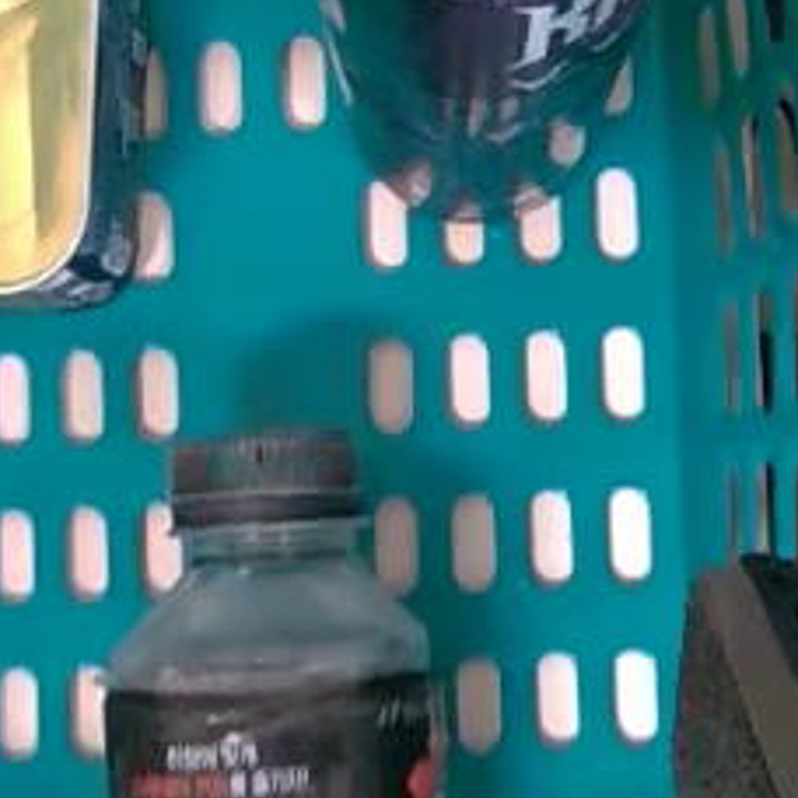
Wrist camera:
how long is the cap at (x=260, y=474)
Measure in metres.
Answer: 0.038 m
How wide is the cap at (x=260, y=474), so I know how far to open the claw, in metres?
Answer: 0.017 m
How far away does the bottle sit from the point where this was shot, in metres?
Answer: 0.250 m
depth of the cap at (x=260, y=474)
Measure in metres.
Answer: 0.267 m
